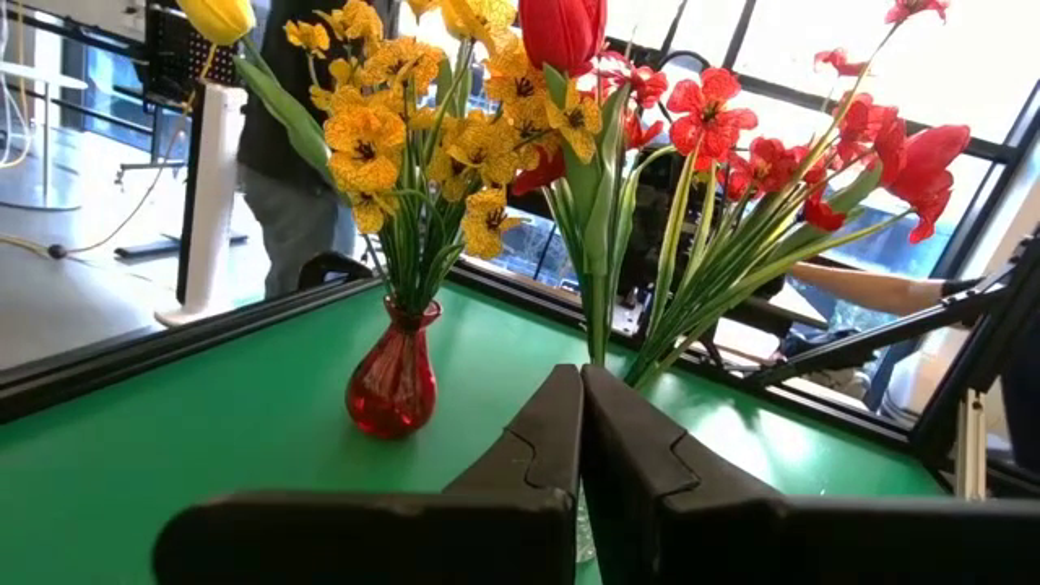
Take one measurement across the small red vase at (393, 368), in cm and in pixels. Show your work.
Physical span ≈ 5.3 cm
Opposite edges: (359, 365), (432, 372)
Span in the image = √((432 − 359)² + (372 − 365)²) = 73 px
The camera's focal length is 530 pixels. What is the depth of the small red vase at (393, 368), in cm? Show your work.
Distance = focal length × physical span / span in the image = 530 × 5.3 / 73 = 38.5 cm
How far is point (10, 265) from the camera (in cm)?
212.5
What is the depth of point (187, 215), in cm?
203.8
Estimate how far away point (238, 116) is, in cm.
194.7
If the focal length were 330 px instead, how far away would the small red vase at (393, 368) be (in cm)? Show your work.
Distance = focal length × physical span / span in the image = 330 × 5.3 / 73 = 24.0 cm
